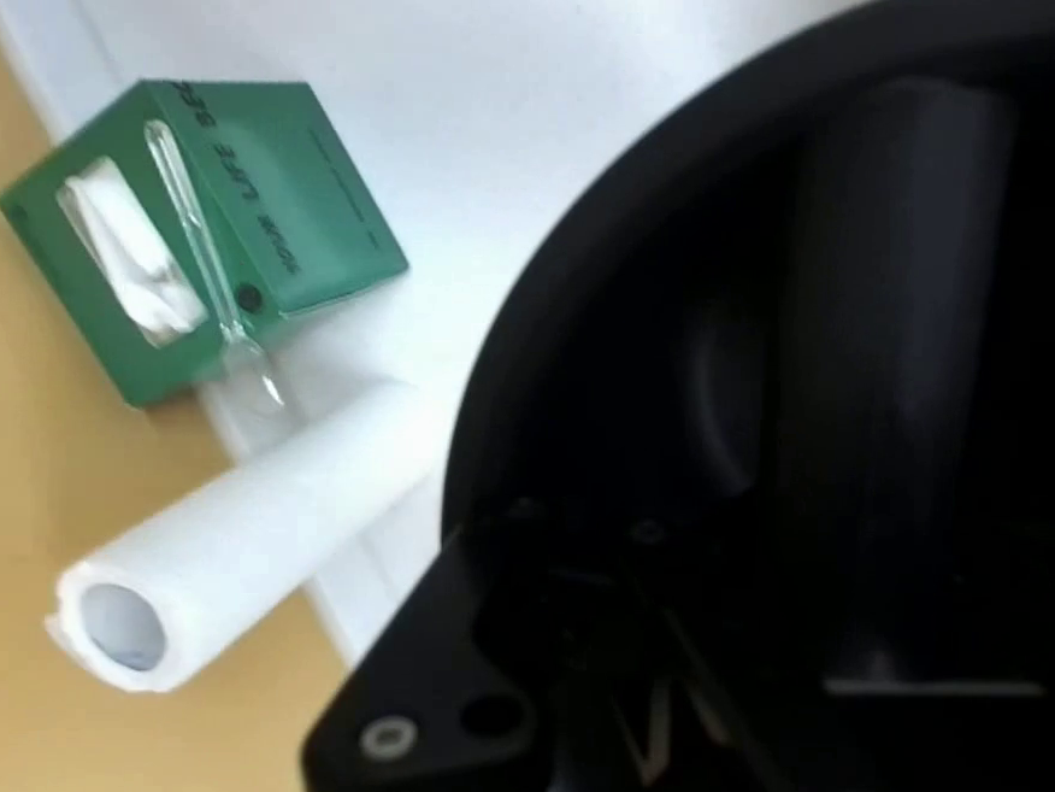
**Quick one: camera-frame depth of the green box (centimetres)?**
About 43.6 centimetres.

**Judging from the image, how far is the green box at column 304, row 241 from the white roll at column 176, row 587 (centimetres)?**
About 17.4 centimetres.

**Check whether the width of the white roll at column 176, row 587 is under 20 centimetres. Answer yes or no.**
Yes.

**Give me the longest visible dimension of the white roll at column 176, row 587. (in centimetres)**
About 22.7 centimetres.

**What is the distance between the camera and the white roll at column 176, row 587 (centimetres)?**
About 35.5 centimetres.

